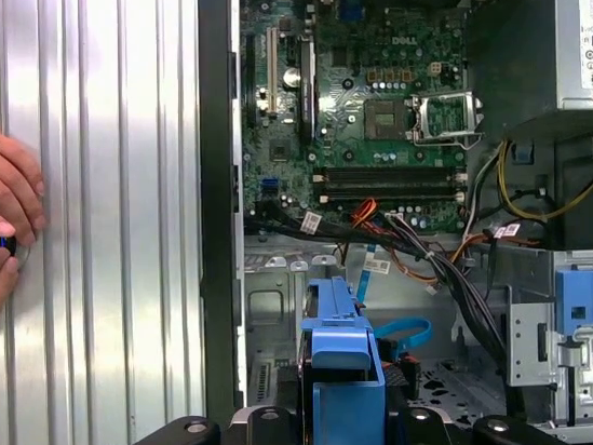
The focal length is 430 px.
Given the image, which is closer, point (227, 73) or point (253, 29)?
point (227, 73)

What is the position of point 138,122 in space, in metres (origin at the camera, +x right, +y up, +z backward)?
(-0.164, 0.104, -0.451)

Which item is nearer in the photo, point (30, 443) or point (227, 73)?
point (227, 73)

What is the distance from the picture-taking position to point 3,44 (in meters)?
0.445

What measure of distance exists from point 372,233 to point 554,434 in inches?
8.04

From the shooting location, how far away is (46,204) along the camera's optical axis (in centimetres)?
44.8

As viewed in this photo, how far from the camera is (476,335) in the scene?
1.122ft

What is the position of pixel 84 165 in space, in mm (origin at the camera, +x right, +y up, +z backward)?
(-219, 59, -449)

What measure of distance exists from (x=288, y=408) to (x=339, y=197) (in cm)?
32.5

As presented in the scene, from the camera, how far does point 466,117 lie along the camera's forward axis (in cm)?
43.6

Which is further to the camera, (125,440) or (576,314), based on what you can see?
(125,440)

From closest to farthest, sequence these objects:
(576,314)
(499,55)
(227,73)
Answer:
(227,73), (576,314), (499,55)

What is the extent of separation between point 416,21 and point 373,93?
9.0cm

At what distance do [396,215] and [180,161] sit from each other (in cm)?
23.0

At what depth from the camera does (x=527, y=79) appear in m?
0.344

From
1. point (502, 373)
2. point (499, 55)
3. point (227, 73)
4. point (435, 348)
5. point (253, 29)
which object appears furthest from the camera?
point (435, 348)

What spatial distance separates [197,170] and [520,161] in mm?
349

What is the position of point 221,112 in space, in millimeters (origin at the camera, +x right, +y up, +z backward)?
(-49, 72, -282)

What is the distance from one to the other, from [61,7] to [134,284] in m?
0.298

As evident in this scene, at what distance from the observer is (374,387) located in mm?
119

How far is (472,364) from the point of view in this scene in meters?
0.445

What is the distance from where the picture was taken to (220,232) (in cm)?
28.2

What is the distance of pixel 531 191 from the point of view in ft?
1.503
